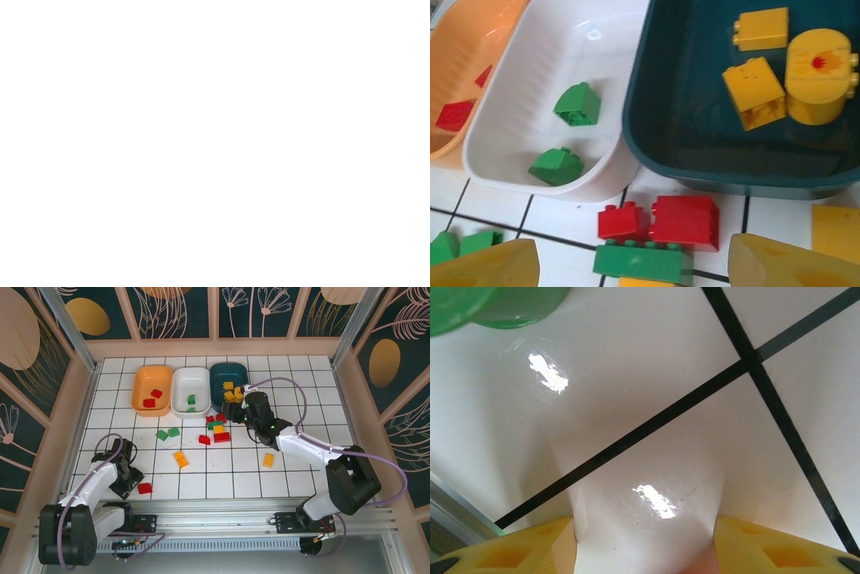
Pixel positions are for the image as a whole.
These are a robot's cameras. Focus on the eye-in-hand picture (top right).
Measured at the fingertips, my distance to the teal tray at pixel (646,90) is 18.2 cm.
